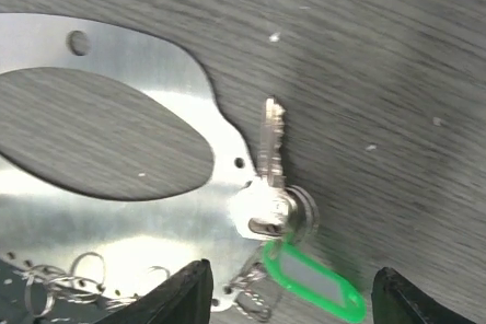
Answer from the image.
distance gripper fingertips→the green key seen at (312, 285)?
Around 4.2 centimetres
